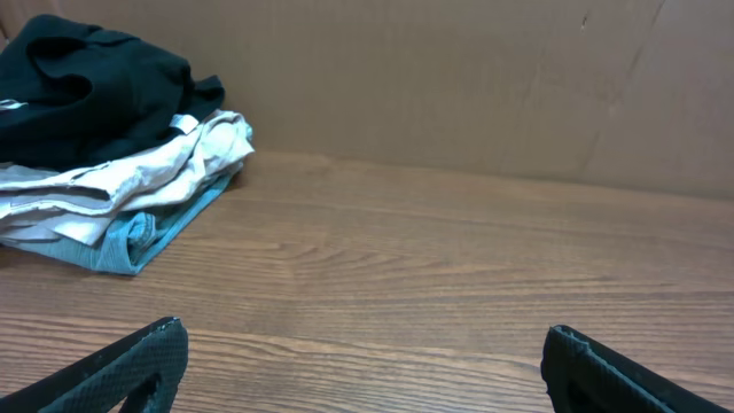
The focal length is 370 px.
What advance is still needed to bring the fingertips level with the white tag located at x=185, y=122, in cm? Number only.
34.9
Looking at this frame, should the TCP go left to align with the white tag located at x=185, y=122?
yes
